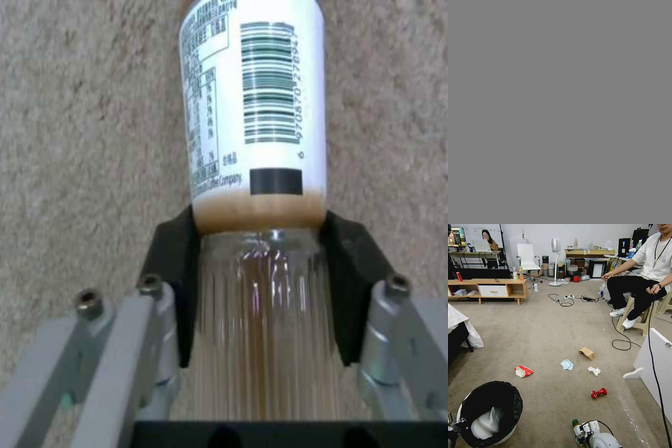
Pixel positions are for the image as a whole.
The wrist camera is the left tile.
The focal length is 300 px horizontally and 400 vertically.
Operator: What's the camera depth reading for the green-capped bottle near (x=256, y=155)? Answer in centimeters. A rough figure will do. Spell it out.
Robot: Ten centimetres.
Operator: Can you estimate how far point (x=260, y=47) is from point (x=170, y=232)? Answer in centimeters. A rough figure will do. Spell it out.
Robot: Five centimetres.
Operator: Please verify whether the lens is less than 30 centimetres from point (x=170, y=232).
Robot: Yes.
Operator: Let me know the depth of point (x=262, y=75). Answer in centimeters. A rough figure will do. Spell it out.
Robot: Ten centimetres.
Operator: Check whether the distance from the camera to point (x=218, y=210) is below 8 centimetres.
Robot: No.
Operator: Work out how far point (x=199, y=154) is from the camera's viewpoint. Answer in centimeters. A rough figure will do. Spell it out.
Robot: Eleven centimetres.
